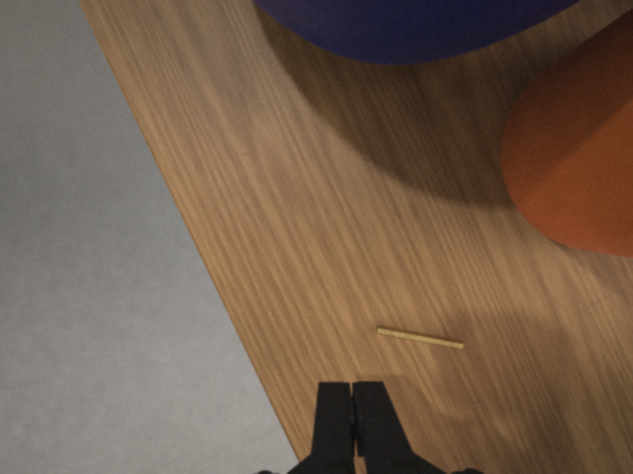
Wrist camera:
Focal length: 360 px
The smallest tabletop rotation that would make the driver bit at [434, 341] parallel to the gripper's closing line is 10 deg.
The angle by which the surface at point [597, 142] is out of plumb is 0 deg.
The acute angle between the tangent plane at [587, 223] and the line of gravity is 0 deg.
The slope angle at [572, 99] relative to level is 90 deg.
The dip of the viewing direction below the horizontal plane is 84 deg.
